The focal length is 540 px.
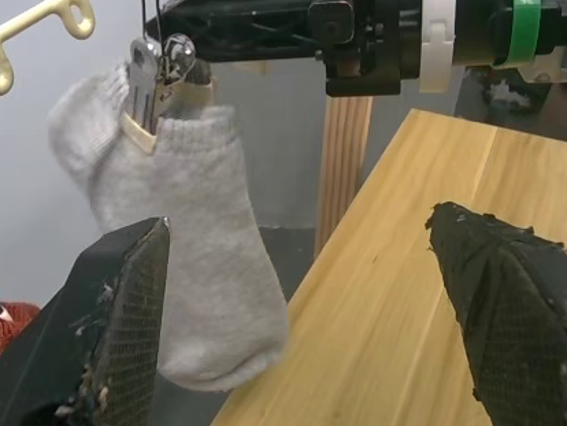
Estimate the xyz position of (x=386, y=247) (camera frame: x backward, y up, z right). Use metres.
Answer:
(-0.449, -0.028, 0.084)

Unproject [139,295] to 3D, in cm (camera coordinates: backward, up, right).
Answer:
(-7.8, -1.2, -2.1)

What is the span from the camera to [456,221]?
9.8 cm

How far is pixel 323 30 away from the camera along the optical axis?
16.1 cm

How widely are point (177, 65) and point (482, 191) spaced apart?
395 mm

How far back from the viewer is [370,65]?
182 mm

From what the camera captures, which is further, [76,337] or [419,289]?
[419,289]

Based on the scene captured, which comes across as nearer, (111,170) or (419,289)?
(111,170)

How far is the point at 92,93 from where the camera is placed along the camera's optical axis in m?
0.202

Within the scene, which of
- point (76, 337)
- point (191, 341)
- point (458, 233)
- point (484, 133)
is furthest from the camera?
point (484, 133)

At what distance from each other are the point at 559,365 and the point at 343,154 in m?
0.512

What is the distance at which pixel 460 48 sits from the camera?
17.9cm

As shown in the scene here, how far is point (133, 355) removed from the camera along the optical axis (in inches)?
2.93

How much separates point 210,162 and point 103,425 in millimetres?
160

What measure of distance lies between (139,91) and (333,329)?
0.813ft

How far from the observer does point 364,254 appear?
1.452 ft

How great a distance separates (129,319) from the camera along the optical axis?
7.3cm

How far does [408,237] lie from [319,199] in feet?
0.576

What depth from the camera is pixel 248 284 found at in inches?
11.05

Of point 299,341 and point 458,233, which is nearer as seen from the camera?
point 458,233

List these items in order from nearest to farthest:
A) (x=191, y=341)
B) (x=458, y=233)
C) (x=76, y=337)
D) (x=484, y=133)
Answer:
(x=76, y=337) < (x=458, y=233) < (x=191, y=341) < (x=484, y=133)

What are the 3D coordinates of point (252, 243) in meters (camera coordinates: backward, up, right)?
(-0.269, -0.015, -0.016)

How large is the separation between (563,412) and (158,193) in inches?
7.05
